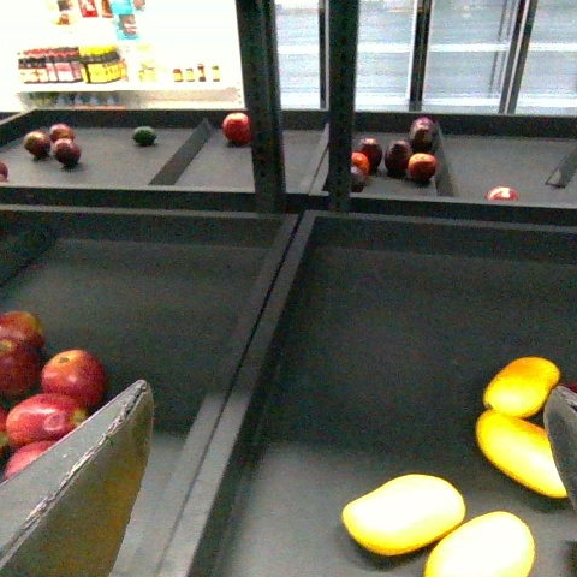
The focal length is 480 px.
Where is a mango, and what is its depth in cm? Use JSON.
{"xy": [403, 516], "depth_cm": 43.7}
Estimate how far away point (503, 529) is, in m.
0.421
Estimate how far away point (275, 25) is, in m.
0.774
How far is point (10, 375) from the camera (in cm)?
61.5
